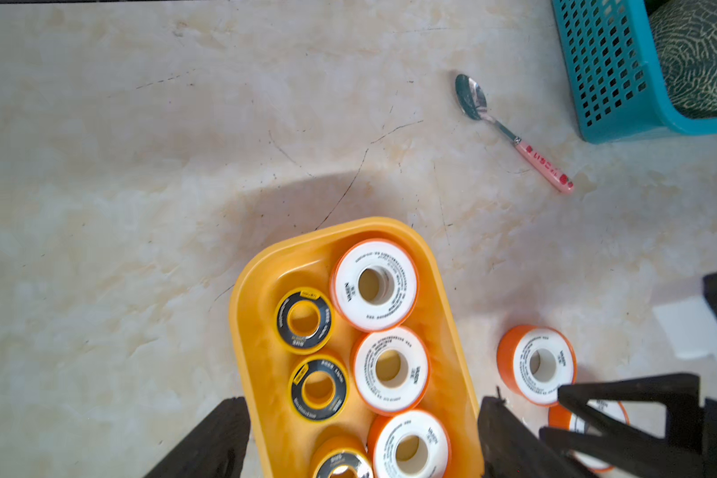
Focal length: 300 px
From the viewpoint of someone facing the lens, which side is the pink handle on when compared to the roll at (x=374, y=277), right or left?
=> Left
Does nudging the roll on its left side, as the camera sees it, move it closer or farther, relative to the pink handle?
=> Closer
